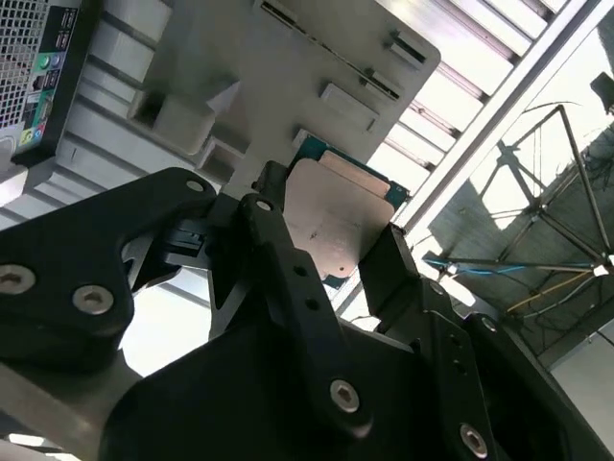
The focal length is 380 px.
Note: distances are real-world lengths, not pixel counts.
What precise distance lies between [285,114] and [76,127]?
8.07 inches

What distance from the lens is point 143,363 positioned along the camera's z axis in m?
0.51

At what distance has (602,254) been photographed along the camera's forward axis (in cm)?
102.2

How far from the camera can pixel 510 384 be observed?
94 mm

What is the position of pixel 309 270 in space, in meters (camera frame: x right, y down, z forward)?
(0.001, 0.010, 0.088)

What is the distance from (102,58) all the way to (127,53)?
2.4 centimetres

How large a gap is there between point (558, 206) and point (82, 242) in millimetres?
1512

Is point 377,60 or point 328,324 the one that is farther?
point 377,60

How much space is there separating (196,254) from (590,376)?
1.45m

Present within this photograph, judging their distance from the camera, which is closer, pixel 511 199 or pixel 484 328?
pixel 484 328

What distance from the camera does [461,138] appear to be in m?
0.37

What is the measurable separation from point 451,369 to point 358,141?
12.04 inches

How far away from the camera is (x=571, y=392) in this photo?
1.19 metres

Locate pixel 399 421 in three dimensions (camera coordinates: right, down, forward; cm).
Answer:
(1.8, 3.6, 7.1)

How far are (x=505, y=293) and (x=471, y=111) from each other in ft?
4.24

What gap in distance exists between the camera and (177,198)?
97 mm

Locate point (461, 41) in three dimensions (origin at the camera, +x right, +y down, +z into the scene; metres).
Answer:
(0.138, -0.165, 0.332)

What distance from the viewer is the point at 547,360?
123.5 centimetres

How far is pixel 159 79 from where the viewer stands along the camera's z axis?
0.34m

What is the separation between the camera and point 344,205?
14.0 cm

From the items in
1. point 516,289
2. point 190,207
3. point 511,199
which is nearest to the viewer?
point 190,207

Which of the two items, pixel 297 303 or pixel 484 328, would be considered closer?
pixel 297 303

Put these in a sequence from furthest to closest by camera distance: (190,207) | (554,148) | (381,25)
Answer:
(554,148), (381,25), (190,207)
